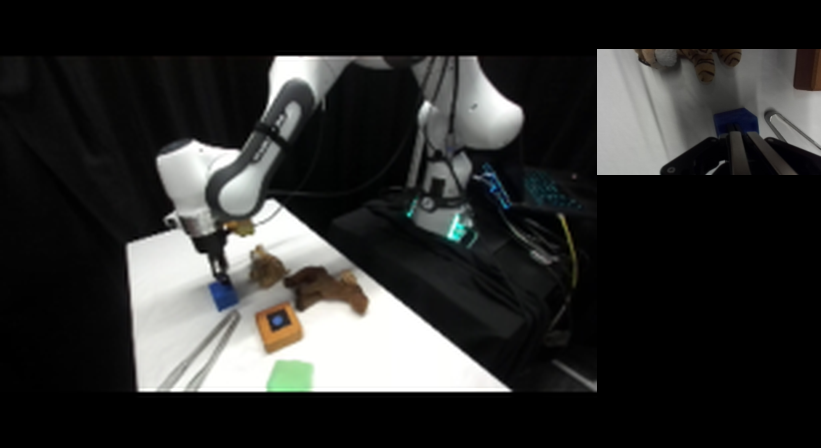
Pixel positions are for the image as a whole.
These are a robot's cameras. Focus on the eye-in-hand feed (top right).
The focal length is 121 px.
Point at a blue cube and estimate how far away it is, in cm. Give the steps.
Position in the image: (735, 121)
Edge pixels: (715, 123), (757, 119)
Span in the image = √((757 − 715)² + (123 − 119)²) = 42 px
True span ≈ 5.7 cm
Distance from the camera = focal length × true span / span in the image = 121 × 5.7 / 42 = 16.4 cm
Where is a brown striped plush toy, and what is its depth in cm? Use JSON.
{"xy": [704, 62], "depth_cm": 16.3}
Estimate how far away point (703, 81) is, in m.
0.171
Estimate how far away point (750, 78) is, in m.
0.197
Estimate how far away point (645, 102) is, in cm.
20.1
